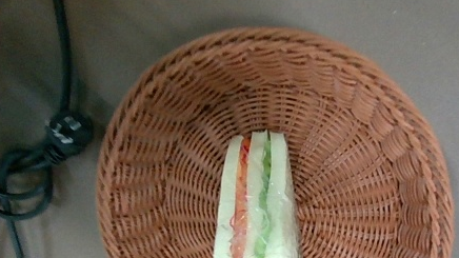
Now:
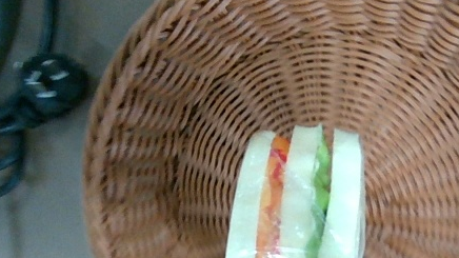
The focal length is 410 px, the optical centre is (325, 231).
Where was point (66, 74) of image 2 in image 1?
[80, 125]
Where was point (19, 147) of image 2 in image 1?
[48, 179]
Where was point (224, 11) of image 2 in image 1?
[189, 80]
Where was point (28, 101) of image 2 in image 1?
[54, 146]
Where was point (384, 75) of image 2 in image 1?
[307, 115]
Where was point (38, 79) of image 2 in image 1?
[60, 130]
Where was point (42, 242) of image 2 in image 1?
[67, 249]
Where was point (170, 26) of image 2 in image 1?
[152, 93]
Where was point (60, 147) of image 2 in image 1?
[78, 177]
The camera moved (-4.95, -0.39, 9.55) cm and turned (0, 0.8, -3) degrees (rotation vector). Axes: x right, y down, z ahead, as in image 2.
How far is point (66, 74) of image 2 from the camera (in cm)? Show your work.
Match in image 1: (80, 125)
Lens distortion: small
Without the rotation = (80, 125) rotated by (0, -0.8, 3) degrees = (78, 111)
Parallax in y = 111 - 74 = 37 px
Pixels from centre = 111 - 231 = -120 px
Depth = (focal length · move down - pixels from centre · move ahead) / parallax = (410 · (-0.39) - (-120) · 9.55) / 37 = (-159.9 - (-1146)) / 37 = 986.1 / 37 = 26.7 cm
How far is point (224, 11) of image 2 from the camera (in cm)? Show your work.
Match in image 1: (189, 80)
Lens distortion: small
Without the rotation = (189, 80) rotated by (0, -0.8, 3) degrees = (191, 72)
Parallax in y = 72 - 11 = 61 px
Pixels from centre = 72 - 231 = -159 px
Depth = (focal length · move down - pixels from centre · move ahead) / parallax = (410 · (-0.39) - (-159) · 9.55) / 61 = (-159.9 - (-1518.45)) / 61 = 1358.55 / 61 = 22.3 cm
